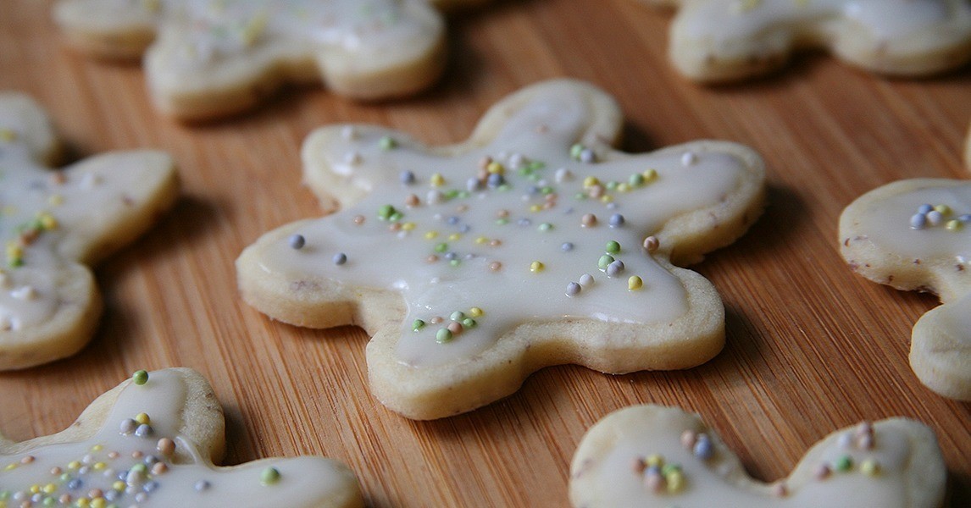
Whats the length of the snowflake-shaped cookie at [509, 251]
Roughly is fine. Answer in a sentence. It comes to about 7 cm.
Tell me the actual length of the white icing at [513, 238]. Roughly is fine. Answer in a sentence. I'd put the white icing at [513, 238] at 6 cm.
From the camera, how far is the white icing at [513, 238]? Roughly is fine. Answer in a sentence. I'd estimate 20 cm.
